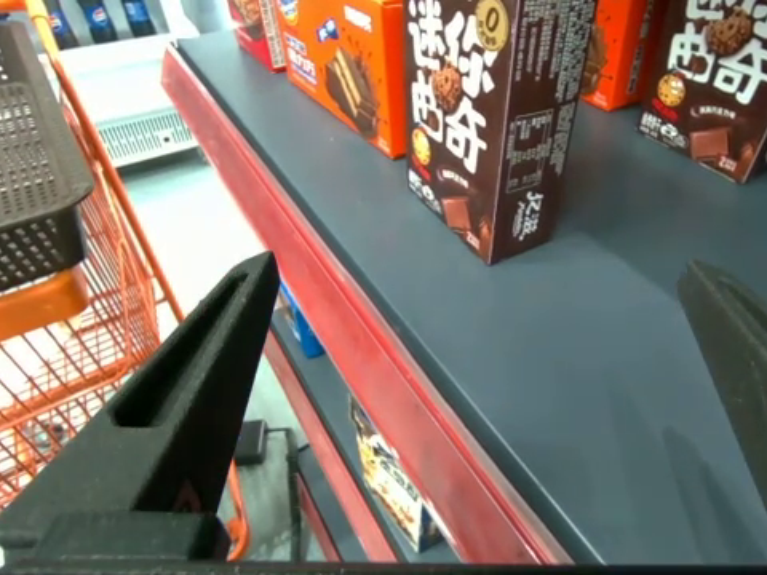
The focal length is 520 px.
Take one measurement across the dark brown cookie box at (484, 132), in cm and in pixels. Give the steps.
Actual size ≈ 9.9 cm
Edges: (409, 132), (571, 132)
Apparent size = 571 - 409 = 162 px
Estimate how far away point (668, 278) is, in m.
0.295
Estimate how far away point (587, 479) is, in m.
0.212
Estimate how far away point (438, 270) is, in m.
0.298
